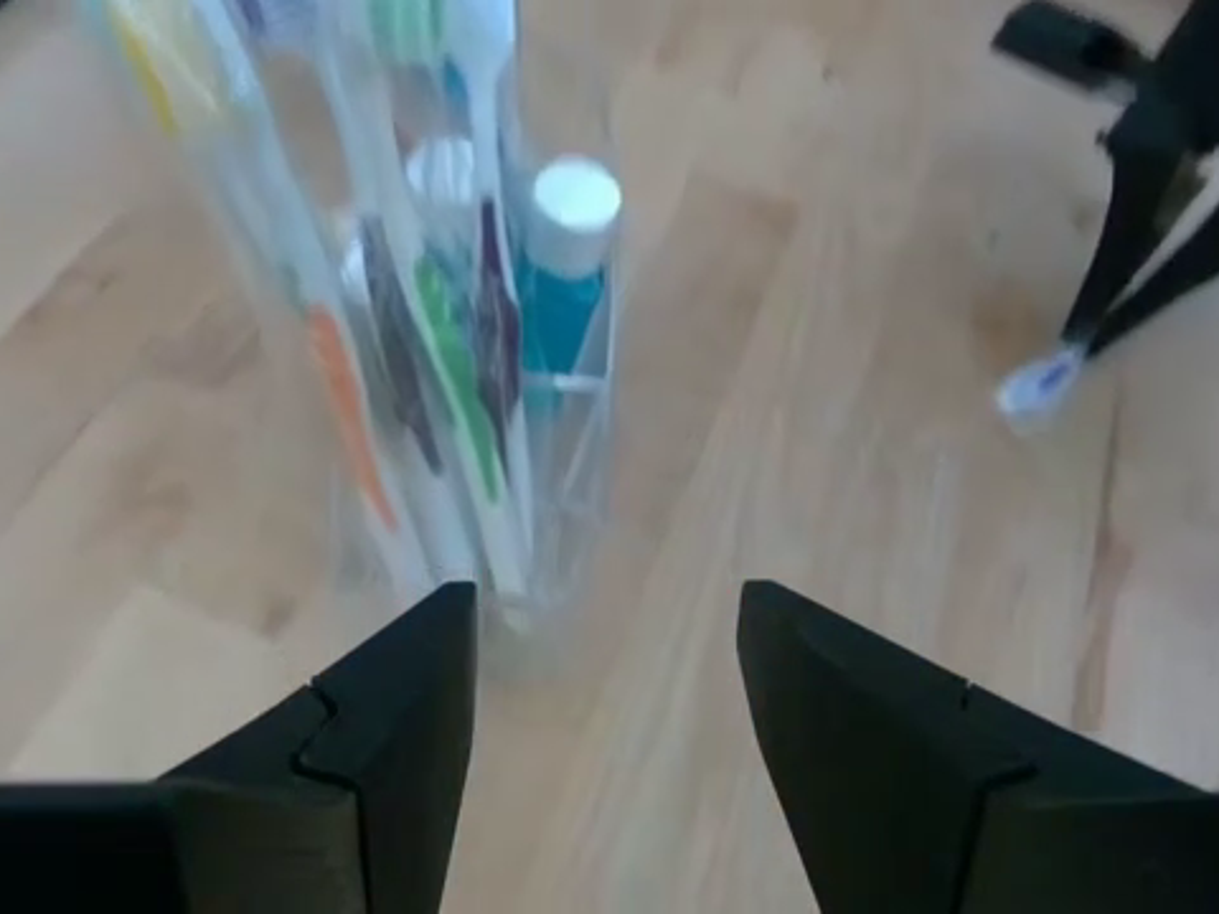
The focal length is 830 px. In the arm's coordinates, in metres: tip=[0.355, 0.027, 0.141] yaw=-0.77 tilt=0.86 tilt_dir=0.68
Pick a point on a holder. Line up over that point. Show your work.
Holder: at (435, 331)
Spot straight below the gripper: (498, 775)
Gap right in the image ≈ -0.025 m
Gap up in the image ≈ 0.070 m
Image right, in the arm's axes = (cos(yaw), sin(yaw)) = (cos(-0.77), sin(-0.77)) = (0.718, -0.696)
Image up, in the arm's axes = (-sin(yaw), cos(yaw)) = (0.696, 0.718)
Move = gap right × image right + gap up × image up = -0.025 × (0.718, -0.696) + 0.070 × (0.696, 0.718) = (0.031, 0.068) m
New position = tip + move = (0.355, 0.027) + (0.031, 0.068) = (0.386, 0.095) m
Length of the move = √(0.031² + 0.068²) = 0.075 m
Lined up before moving (within 0.02 m)? 0.075 ≥ 0.02, so no
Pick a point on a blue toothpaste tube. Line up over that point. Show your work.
Blue toothpaste tube: at (562, 255)
Spot straight below the gripper: (498, 775)
Gap right in the image ≈ 0.006 m
Gap up in the image ≈ 0.113 m
Image right, in the arm's axes = (cos(yaw), sin(yaw)) = (cos(-0.77), sin(-0.77)) = (0.718, -0.696)
Image up, in the arm's axes = (-sin(yaw), cos(yaw)) = (0.696, 0.718)
Move = gap right × image right + gap up × image up = 0.006 × (0.718, -0.696) + 0.113 × (0.696, 0.718) = (0.083, 0.077) m
New position = tip + move = (0.355, 0.027) + (0.083, 0.077) = (0.438, 0.104) m
Length of the move = √(0.083² + 0.077²) = 0.113 m
Lined up before moving (within 0.02 m)? 0.113 ≥ 0.02, so no
